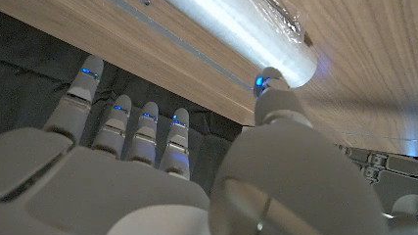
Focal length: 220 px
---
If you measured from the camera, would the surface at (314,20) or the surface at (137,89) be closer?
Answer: The surface at (314,20)
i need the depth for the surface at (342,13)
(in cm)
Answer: 20.8 centimetres
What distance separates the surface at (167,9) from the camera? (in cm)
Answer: 24.8 centimetres
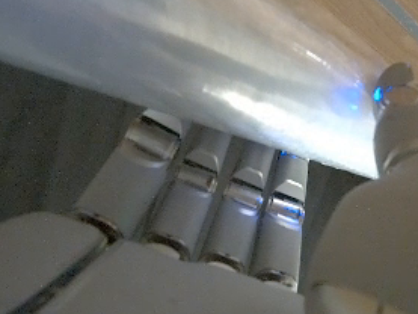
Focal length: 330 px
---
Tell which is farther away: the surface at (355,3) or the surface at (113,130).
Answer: The surface at (113,130)
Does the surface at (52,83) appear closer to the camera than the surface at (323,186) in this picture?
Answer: Yes
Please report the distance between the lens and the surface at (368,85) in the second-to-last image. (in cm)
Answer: 33.5 centimetres
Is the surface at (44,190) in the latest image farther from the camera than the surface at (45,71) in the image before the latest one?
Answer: Yes
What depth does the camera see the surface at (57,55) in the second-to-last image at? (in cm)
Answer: 47.9 centimetres
